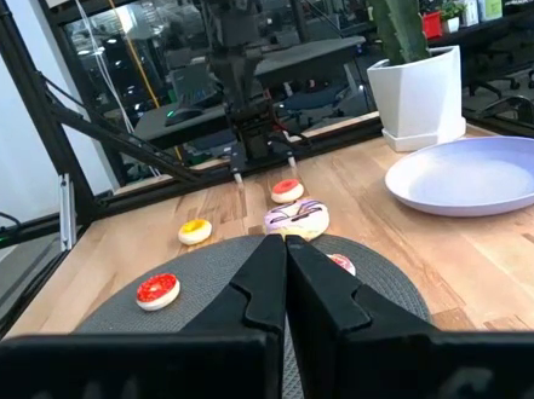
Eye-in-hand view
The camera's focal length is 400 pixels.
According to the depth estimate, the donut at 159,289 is 43 cm from the camera.
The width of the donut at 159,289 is 5 cm.
